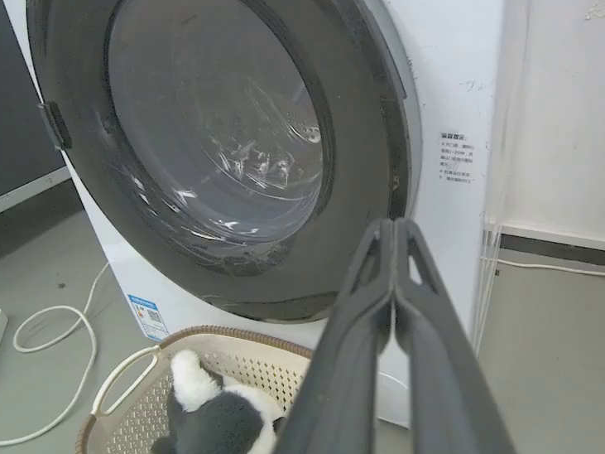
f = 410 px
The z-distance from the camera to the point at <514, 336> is 725 millimetres.
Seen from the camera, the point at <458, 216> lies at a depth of 366 millimetres.
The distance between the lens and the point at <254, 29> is 406 millimetres.
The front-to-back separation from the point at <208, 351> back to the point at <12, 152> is 499 millimetres.
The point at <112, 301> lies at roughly 1016 millimetres from the camera.
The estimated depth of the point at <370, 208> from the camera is 361 millimetres.
